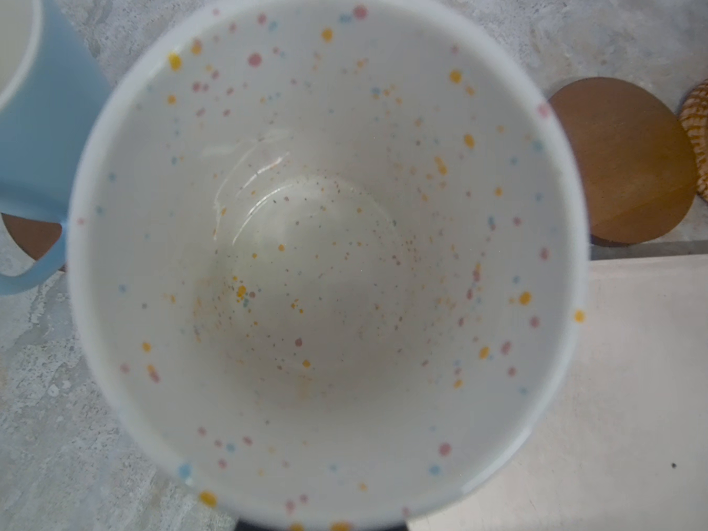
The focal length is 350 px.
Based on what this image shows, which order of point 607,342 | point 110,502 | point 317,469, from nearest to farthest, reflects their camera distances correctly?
1. point 317,469
2. point 110,502
3. point 607,342

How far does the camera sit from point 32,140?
110mm

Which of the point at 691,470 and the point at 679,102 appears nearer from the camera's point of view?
the point at 691,470

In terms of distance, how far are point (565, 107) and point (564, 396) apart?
17.4cm

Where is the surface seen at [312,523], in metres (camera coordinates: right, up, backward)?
(-0.007, -0.039, -0.057)

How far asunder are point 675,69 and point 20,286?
41.9cm

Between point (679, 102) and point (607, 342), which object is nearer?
point (607, 342)

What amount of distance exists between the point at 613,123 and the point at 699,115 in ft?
0.228

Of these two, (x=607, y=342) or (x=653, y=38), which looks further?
(x=653, y=38)

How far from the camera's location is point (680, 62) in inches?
11.45

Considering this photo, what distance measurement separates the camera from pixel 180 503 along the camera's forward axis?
0.184m

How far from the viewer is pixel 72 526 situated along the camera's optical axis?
0.173 m

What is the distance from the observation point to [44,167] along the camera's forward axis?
0.120m

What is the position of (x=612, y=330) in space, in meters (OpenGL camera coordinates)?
(0.156, -0.037, -0.240)

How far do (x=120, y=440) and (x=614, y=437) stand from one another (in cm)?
28.4

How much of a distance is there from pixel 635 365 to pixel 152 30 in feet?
1.226

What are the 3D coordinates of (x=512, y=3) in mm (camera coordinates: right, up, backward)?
(115, 182, -279)

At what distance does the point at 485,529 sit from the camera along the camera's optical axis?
0.679 ft

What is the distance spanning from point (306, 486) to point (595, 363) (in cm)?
23.0

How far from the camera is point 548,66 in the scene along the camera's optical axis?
273 millimetres

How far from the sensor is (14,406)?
17.7cm

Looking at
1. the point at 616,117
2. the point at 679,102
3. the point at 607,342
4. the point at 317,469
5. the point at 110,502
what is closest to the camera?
the point at 317,469

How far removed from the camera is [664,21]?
11.65 inches
